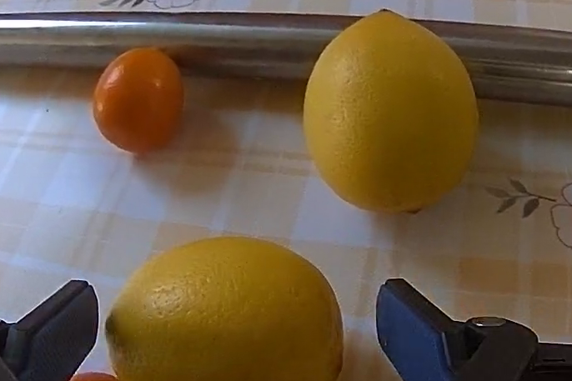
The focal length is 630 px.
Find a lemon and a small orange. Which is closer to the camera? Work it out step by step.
Lemon: pixel (226, 334), depth ≈ 13.9 cm
Small orange: pixel (138, 93), depth ≈ 23.0 cm
Depths: 13.9 < 23.0
Closer to the camera: lemon
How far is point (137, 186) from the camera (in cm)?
23.8
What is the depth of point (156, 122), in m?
0.234
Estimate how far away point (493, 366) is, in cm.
7.8
